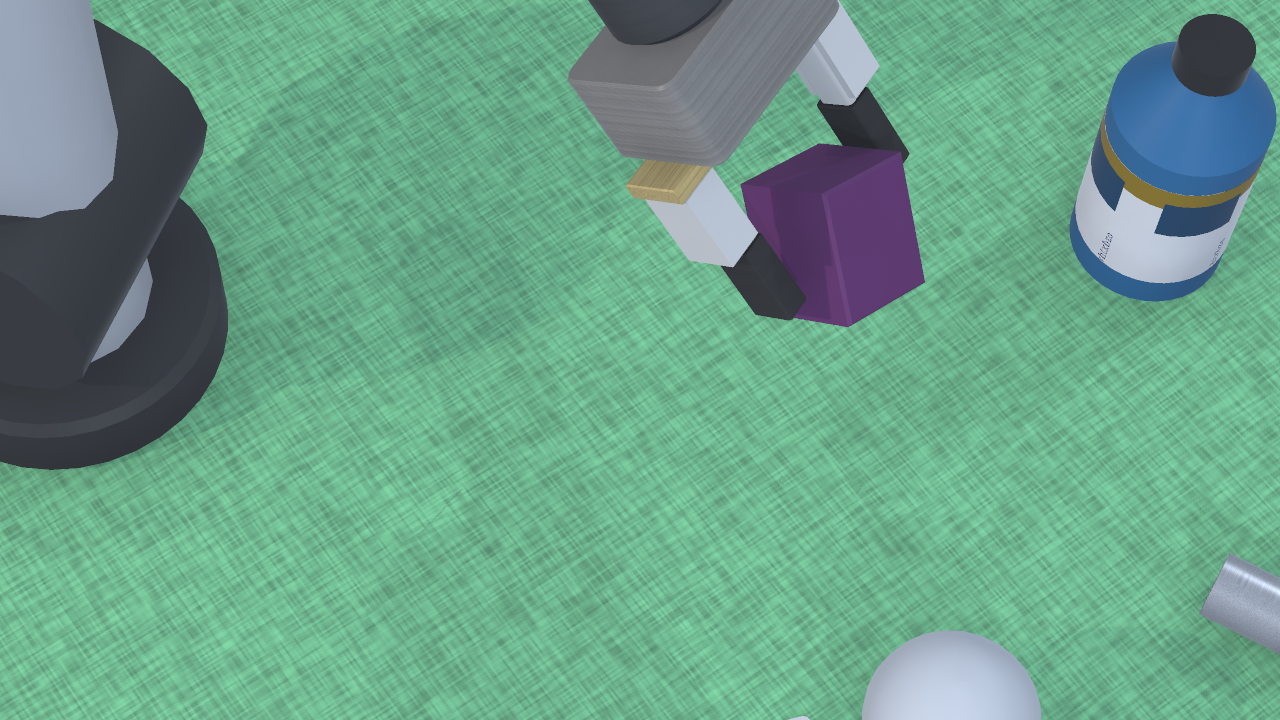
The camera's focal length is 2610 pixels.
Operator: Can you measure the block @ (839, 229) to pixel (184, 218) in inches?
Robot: 14.5 inches
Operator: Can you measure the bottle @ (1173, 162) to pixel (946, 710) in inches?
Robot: 9.5 inches
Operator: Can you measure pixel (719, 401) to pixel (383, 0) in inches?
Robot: 9.9 inches
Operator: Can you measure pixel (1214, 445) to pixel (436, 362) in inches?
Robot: 12.7 inches
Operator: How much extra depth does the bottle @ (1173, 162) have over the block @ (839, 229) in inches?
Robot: 8.9 inches
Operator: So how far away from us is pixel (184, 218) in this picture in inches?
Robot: 42.1 inches
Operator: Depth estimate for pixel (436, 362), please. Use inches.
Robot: 42.5 inches
